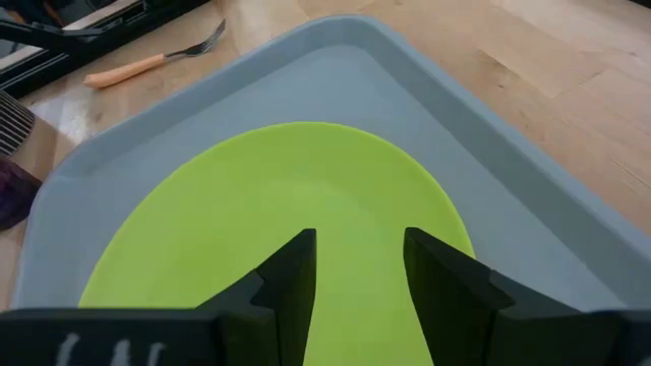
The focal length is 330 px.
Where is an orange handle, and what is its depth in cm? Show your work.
Pixel: (98, 80)
Endpoints: (86, 84), (164, 61)
Size in pixels = sqrt((164 - 86)^2 + (84 - 61)^2) = 81 px
Real size: about 10.5 cm
Depth = focal length * real size / size in pixels = 330 * 10.5 / 81 = 42.8 cm
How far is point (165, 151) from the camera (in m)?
0.314
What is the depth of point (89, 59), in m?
0.473
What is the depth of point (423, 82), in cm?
24.9
